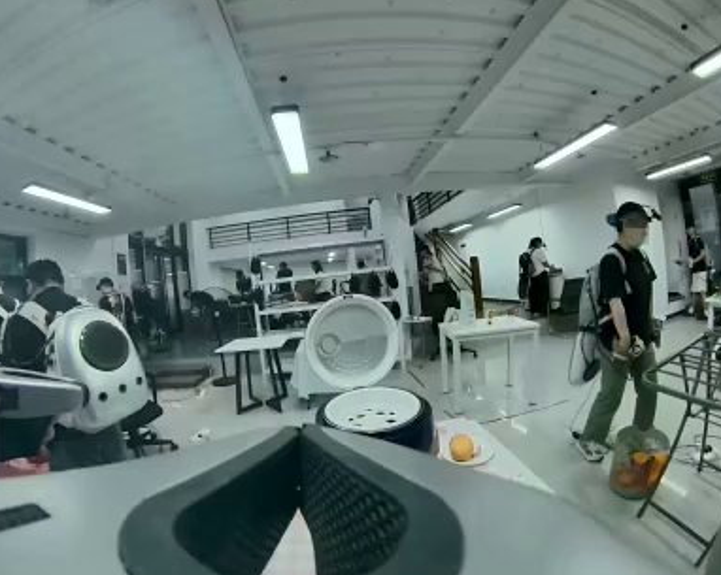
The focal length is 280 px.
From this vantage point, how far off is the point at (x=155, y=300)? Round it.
391 cm

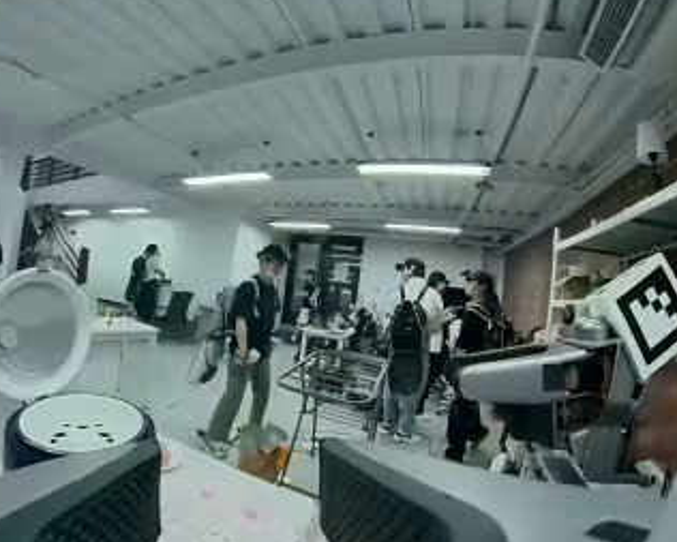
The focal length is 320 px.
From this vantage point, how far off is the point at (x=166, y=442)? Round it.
78 cm

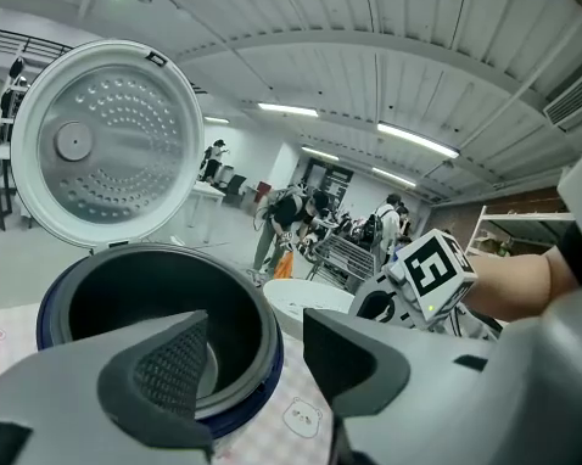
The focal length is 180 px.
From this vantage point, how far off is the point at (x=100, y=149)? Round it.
13 cm

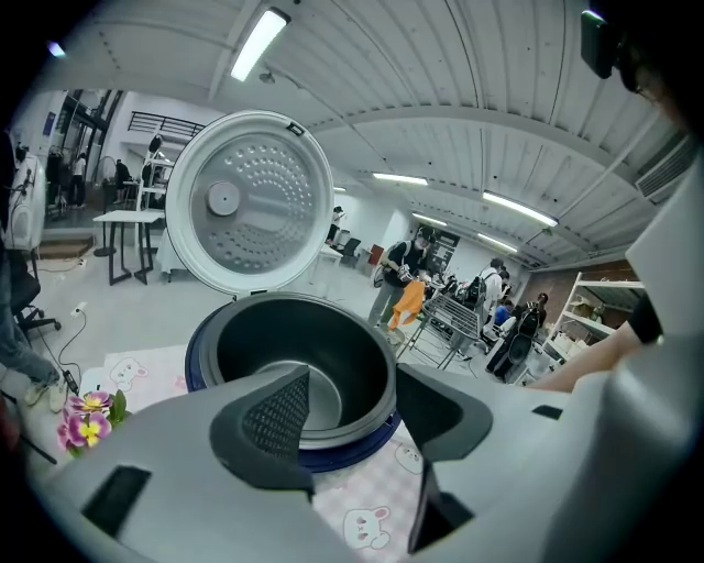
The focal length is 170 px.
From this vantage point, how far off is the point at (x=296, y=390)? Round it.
8 cm

